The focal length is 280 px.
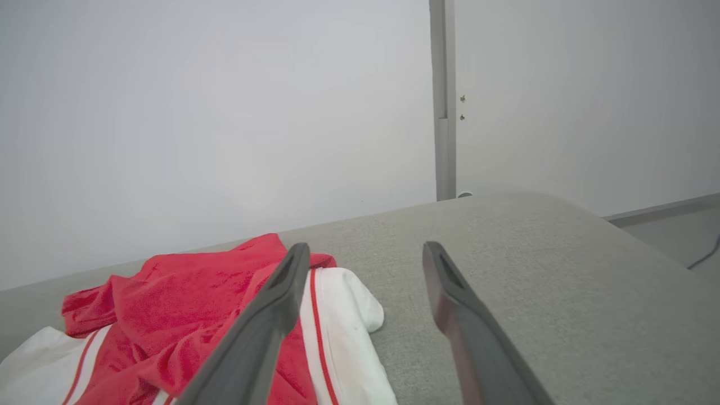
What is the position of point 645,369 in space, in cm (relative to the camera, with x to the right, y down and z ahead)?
(19.6, 11.5, 17.5)

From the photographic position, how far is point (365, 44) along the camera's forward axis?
458mm

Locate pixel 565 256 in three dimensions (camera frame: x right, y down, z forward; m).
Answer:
(0.211, 0.057, 0.276)

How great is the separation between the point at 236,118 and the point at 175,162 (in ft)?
0.46

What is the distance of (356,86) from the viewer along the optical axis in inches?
18.95

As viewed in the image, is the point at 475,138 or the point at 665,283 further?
the point at 475,138

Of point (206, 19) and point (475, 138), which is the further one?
point (475, 138)

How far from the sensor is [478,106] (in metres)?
0.56

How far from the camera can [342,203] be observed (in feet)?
1.84

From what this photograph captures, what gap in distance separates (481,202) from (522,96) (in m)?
0.32

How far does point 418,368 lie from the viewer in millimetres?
198

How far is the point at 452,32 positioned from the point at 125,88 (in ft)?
1.86

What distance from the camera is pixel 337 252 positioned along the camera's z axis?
333 mm

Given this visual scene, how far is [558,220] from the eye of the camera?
339mm

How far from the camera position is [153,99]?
44.9 centimetres

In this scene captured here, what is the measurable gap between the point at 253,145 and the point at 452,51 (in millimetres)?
406

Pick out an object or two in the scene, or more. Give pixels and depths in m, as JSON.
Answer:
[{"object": "garment", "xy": [168, 304], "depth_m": 0.272}, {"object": "pale wall", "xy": [225, 112], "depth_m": 0.471}]

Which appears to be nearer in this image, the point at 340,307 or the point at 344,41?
the point at 340,307
